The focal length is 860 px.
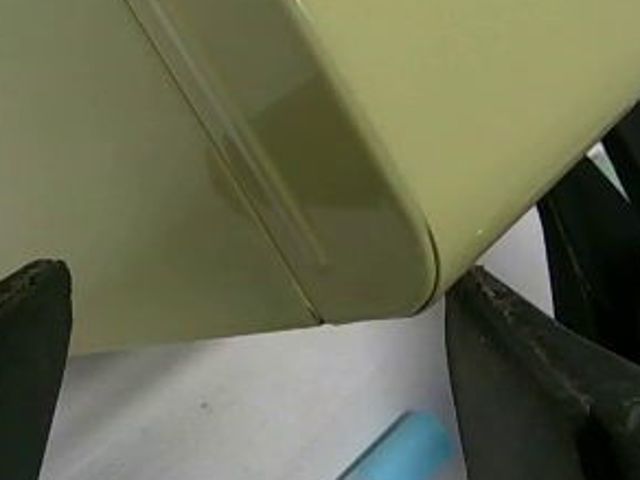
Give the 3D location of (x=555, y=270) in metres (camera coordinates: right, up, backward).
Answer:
(0.077, -0.010, -0.285)

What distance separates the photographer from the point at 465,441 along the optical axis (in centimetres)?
13.6

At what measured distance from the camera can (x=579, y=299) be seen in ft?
0.911

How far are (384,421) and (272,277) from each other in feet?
0.758

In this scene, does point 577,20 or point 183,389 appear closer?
point 577,20

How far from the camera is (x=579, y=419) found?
0.276 feet

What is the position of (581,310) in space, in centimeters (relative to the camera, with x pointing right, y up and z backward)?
(8.2, -2.2, -27.7)

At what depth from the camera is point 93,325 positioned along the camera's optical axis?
0.208 meters

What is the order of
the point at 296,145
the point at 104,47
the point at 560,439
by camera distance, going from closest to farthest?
1. the point at 560,439
2. the point at 296,145
3. the point at 104,47

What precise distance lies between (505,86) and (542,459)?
0.049 m

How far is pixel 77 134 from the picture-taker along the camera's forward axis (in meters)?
0.156

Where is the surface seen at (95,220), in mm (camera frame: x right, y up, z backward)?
(-45, 4, -172)

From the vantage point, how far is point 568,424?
0.283 feet

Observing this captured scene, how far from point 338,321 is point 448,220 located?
30 mm

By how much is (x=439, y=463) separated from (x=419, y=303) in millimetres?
251

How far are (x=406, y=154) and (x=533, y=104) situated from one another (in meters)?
0.026

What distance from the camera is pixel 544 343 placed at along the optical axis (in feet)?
0.347

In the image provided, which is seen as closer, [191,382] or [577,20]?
[577,20]

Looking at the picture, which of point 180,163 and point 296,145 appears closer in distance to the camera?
point 296,145

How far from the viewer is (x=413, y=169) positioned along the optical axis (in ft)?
0.345

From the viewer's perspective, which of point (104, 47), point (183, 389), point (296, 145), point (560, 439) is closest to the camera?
point (560, 439)

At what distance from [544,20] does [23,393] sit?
93mm

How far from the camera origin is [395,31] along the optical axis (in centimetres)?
10.7
